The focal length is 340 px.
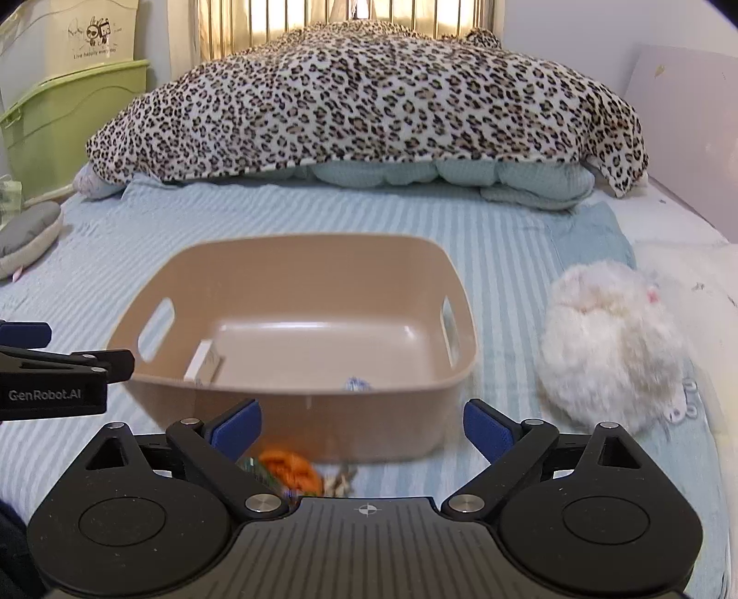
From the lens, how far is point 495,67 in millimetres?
529

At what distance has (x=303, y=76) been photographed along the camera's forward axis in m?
0.60

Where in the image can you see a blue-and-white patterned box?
(356,384)

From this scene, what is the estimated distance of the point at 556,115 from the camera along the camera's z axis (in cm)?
52.6

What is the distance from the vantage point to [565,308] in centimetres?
32.4

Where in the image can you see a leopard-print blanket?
(369,102)

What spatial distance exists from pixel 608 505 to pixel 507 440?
5.1 centimetres

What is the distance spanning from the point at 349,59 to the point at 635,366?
29.57 inches

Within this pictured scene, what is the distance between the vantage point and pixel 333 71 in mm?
587

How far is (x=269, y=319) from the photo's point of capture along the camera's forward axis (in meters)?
0.40

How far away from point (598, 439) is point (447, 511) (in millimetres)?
51

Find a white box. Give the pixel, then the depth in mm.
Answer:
(203,362), 332 mm

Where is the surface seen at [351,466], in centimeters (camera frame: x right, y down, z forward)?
(-1.4, 12.2, 27.7)

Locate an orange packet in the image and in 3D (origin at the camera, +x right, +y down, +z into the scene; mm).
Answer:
(291, 468), at (-59, 111, 244)

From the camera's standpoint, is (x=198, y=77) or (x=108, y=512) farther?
(x=198, y=77)

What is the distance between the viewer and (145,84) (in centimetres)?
102.4

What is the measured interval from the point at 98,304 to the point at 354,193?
0.56 meters

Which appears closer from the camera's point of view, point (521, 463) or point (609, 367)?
point (521, 463)

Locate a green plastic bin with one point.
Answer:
(65, 120)

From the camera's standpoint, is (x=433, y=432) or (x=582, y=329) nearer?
(x=433, y=432)

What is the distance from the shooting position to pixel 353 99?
1.978 ft

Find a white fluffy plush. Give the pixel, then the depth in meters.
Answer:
(609, 350), 0.265 meters

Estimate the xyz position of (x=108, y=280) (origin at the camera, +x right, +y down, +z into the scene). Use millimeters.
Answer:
(-450, -76, 471)
